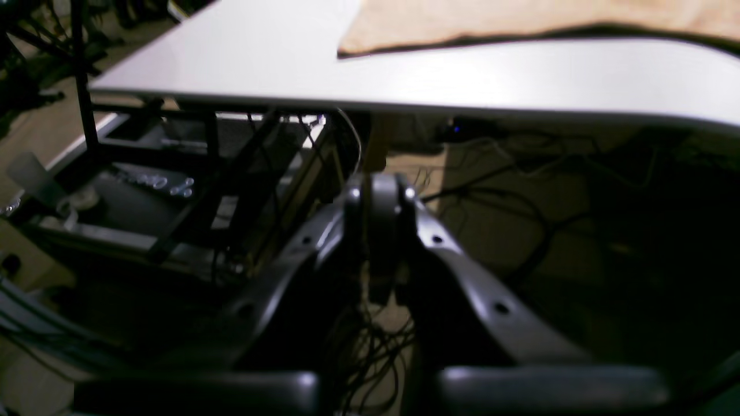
spatial distance the T-shirt at (521, 19) to the spot at pixel (40, 195)	109.4 centimeters
distance from camera to the T-shirt at (521, 19)	27.9 centimeters
distance between the spot at pixel (282, 78) and the spot at pixel (244, 56)	7.4 centimeters
the spot at pixel (102, 326) camera depth	87.5 centimeters
farther one between the spot at pixel (40, 195) and the spot at pixel (694, 64)	The spot at pixel (40, 195)
